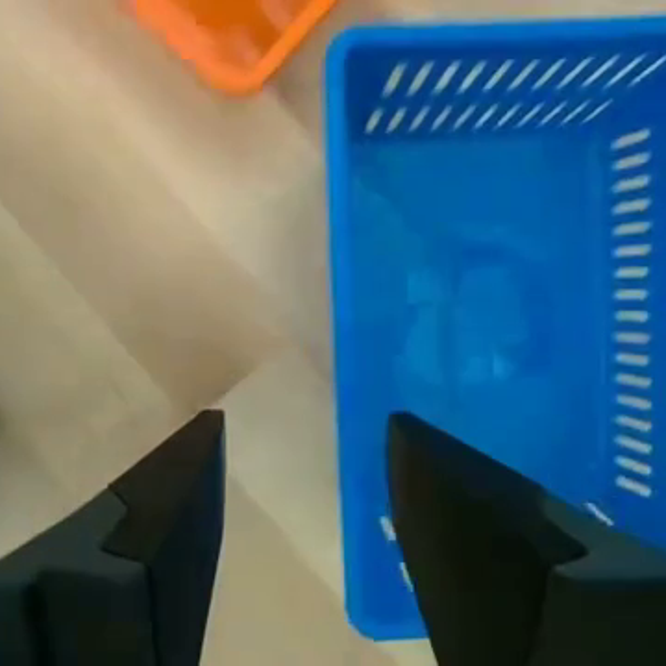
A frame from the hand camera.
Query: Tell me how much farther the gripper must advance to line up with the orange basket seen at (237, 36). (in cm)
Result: 11.9 centimetres
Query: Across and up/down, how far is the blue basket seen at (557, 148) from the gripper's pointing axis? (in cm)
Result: right 9.0 centimetres and up 4.3 centimetres
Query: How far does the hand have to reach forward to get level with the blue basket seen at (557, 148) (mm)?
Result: 111 millimetres
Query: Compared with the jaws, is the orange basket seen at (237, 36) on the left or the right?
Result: left
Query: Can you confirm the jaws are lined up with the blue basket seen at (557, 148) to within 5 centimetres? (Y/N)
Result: N
